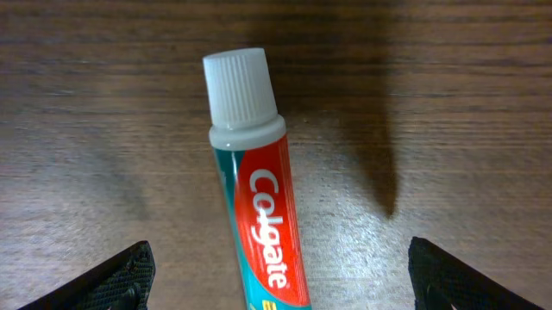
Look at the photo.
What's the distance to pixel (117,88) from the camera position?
8.8 centimeters
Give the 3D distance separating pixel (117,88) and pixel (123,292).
6.2 centimeters
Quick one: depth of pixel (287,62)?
8.5 centimeters
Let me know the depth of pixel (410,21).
8.0 centimeters
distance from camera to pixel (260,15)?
8.0 centimeters
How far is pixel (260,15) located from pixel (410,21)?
4.3 centimeters
